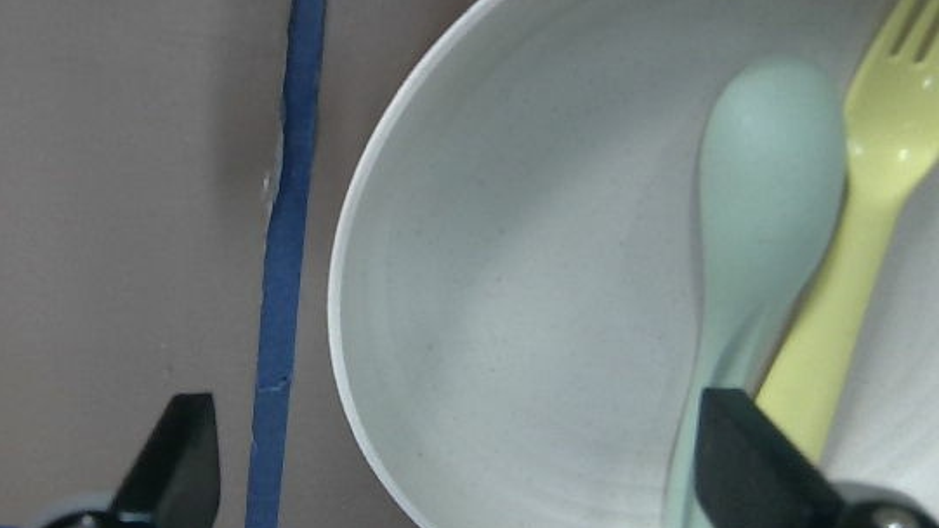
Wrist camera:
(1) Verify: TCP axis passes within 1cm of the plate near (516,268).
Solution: No
